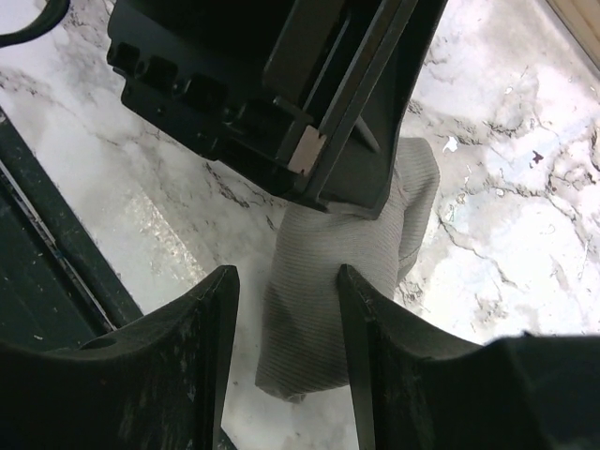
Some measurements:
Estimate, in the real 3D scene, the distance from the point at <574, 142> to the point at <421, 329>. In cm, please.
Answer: 17.5 cm
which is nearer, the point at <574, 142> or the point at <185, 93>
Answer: The point at <185, 93>
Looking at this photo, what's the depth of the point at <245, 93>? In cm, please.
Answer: 6.7 cm
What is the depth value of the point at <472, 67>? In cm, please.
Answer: 19.3 cm
